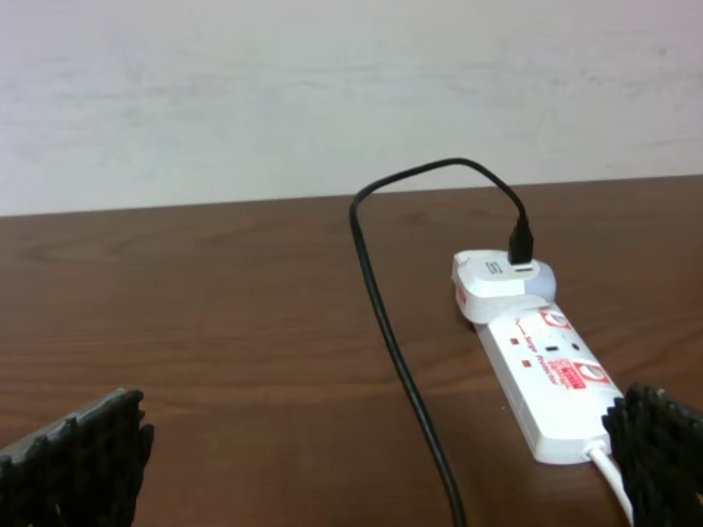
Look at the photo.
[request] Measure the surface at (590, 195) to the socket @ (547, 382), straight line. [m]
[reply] 0.390 m.
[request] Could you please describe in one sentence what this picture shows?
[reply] A white power strip with red markings lies on a brown wood-grain surface against a pale wall, with a black cable plugged into a white adapter at its far end and dark ridged gripper fingers visible at the lower corners.
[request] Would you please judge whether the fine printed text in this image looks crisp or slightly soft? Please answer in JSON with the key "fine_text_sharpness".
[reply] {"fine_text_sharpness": "slightly soft"}
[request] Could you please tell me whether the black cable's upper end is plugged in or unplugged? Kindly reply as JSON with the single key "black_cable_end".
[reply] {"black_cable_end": "plugged in"}
